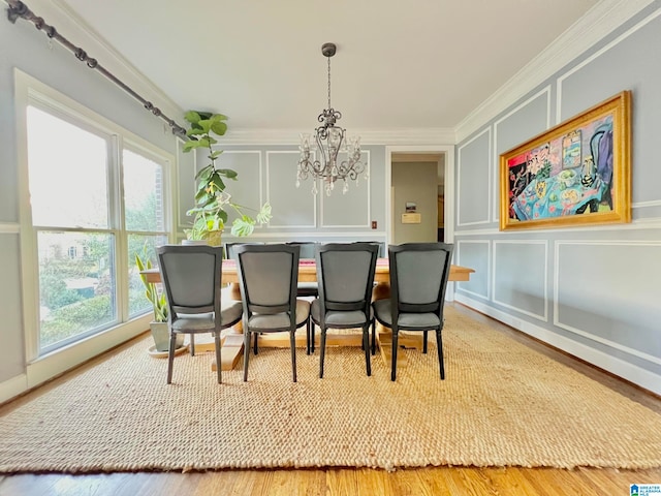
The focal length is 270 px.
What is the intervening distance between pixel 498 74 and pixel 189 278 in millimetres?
3269

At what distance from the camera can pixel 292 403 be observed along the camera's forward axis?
5.15 ft

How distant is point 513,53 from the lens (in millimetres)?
2338

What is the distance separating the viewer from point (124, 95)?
2.56m

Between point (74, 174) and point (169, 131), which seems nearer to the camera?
point (74, 174)

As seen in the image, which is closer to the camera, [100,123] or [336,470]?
[336,470]

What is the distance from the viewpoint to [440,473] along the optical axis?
1116 millimetres

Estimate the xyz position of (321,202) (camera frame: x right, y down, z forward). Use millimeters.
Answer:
(-132, -693, 4137)

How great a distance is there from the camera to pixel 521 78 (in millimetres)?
2639

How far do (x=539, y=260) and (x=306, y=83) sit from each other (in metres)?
2.79

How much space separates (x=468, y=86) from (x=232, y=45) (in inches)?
91.3

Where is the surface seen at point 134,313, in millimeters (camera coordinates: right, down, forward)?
(-1990, 667, 2791)

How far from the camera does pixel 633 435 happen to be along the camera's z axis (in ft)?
4.26

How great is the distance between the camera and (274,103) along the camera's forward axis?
318 centimetres

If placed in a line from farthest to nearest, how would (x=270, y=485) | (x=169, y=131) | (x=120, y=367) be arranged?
1. (x=169, y=131)
2. (x=120, y=367)
3. (x=270, y=485)

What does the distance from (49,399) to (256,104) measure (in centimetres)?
312

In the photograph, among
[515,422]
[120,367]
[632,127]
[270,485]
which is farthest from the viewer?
[120,367]

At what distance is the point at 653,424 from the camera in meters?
1.37

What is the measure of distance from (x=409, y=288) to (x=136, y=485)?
1.60 metres

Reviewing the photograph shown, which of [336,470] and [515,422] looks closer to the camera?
[336,470]

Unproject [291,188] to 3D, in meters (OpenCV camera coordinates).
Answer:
(-0.58, -0.89, 4.10)

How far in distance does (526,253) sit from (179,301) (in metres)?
3.03

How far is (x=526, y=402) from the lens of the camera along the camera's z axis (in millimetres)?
1569
